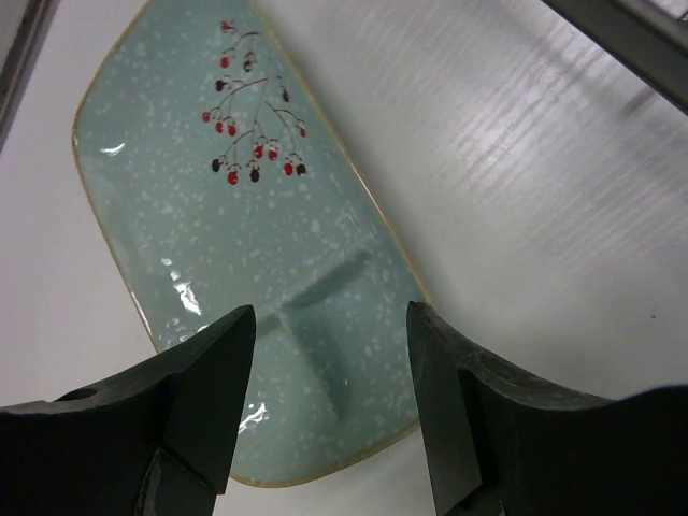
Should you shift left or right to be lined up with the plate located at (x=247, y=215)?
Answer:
left
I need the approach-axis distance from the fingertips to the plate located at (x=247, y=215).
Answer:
2.1 inches
